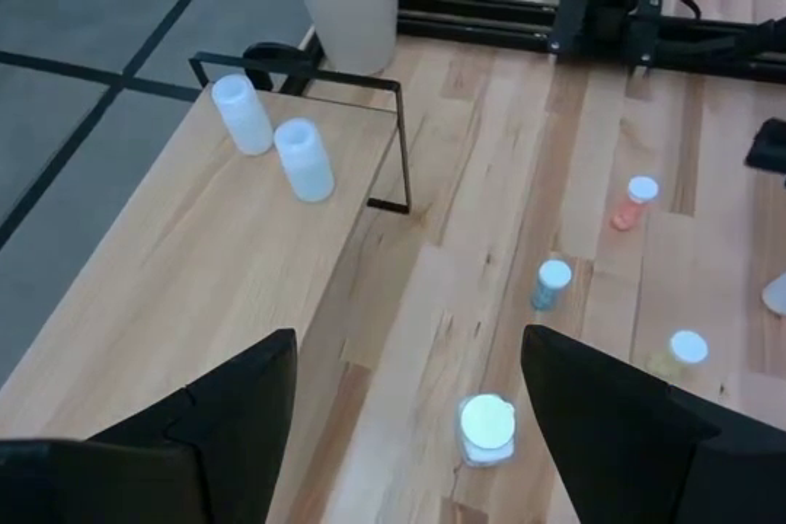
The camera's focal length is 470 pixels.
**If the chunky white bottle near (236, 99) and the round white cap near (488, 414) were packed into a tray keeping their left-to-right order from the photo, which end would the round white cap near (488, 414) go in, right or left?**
right

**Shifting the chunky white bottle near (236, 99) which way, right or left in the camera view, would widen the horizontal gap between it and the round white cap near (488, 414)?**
left

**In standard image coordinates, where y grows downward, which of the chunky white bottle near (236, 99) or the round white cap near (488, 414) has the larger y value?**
the round white cap

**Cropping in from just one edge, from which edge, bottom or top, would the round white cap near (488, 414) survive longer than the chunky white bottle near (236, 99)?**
top

